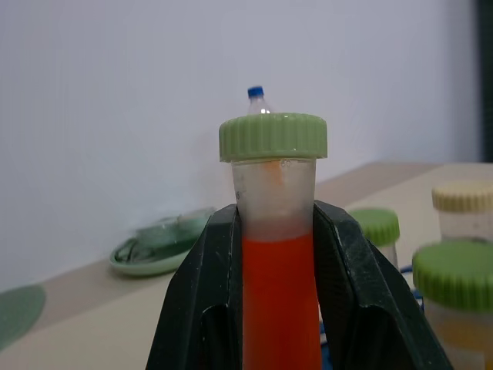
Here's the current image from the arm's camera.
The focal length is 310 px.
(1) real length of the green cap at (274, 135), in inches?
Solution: 1.2 inches
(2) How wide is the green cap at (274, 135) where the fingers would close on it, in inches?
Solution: 0.5 inches
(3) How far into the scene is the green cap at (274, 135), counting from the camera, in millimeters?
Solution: 80 millimeters
